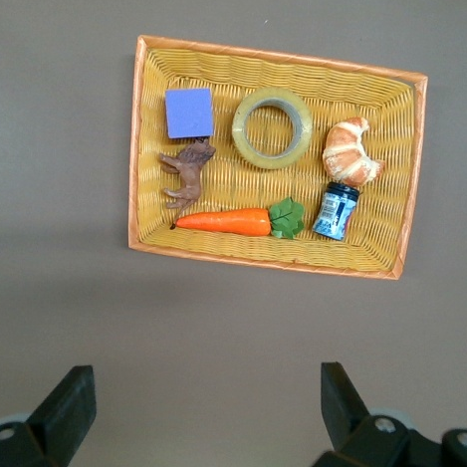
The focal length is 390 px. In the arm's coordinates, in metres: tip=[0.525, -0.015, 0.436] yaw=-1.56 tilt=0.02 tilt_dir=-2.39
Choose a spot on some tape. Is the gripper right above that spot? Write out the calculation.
Tape: at (284, 99)
Spot straight below the gripper: (220, 232)
Error right in the image: about 0.091 m
Error up in the image: about 0.187 m
Image right, in the arm's axes = (cos(yaw), sin(yaw)) = (cos(-1.56), sin(-1.56)) = (0.011, -1.000)
Image up, in the arm's axes = (-sin(yaw), cos(yaw)) = (1.000, 0.011)
Move = error right * image right + error up * image up = 0.091 * (0.011, -1.000) + 0.187 * (1.000, 0.011) = (0.188, -0.089) m
New position = tip + move = (0.525, -0.015) + (0.188, -0.089) = (0.713, -0.104) m
Length of the move = sqrt(0.188^2 + (-0.089)^2) = 0.208 m
Lined up (within 0.02 m)? 0.208 >= 0.02, so no
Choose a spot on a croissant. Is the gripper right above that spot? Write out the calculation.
Croissant: at (350, 167)
Spot straight below the gripper: (220, 232)
Error right in the image: about 0.185 m
Error up in the image: about 0.093 m
Image right, in the arm's axes = (cos(yaw), sin(yaw)) = (cos(-1.56), sin(-1.56)) = (0.011, -1.000)
Image up, in the arm's axes = (-sin(yaw), cos(yaw)) = (1.000, 0.011)
Move = error right * image right + error up * image up = 0.185 * (0.011, -1.000) + 0.093 * (1.000, 0.011) = (0.095, -0.184) m
New position = tip + move = (0.525, -0.015) + (0.095, -0.184) = (0.620, -0.199) m
Length of the move = sqrt(0.095^2 + (-0.184)^2) = 0.207 m
Lined up (within 0.02 m)? 0.207 >= 0.02, so no
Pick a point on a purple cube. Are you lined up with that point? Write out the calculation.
Purple cube: at (188, 106)
Spot straight below the gripper: (220, 232)
Error right in the image: about -0.037 m
Error up in the image: about 0.176 m
Image right, in the arm's axes = (cos(yaw), sin(yaw)) = (cos(-1.56), sin(-1.56)) = (0.011, -1.000)
Image up, in the arm's axes = (-sin(yaw), cos(yaw)) = (1.000, 0.011)
Move = error right * image right + error up * image up = -0.037 * (0.011, -1.000) + 0.176 * (1.000, 0.011) = (0.176, 0.039) m
New position = tip + move = (0.525, -0.015) + (0.176, 0.039) = (0.701, 0.024) m
Length of the move = sqrt(0.176^2 + 0.039^2) = 0.180 m
Lined up (within 0.02 m)? 0.180 >= 0.02, so no
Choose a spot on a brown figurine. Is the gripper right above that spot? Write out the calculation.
Brown figurine: at (188, 163)
Spot straight below the gripper: (220, 232)
Error right in the image: about -0.043 m
Error up in the image: about 0.102 m
Image right, in the arm's axes = (cos(yaw), sin(yaw)) = (cos(-1.56), sin(-1.56)) = (0.011, -1.000)
Image up, in the arm's axes = (-sin(yaw), cos(yaw)) = (1.000, 0.011)
Move = error right * image right + error up * image up = -0.043 * (0.011, -1.000) + 0.102 * (1.000, 0.011) = (0.102, 0.044) m
New position = tip + move = (0.525, -0.015) + (0.102, 0.044) = (0.627, 0.029) m
Length of the move = sqrt(0.102^2 + 0.044^2) = 0.111 m
Lined up (within 0.02 m)? 0.111 >= 0.02, so no
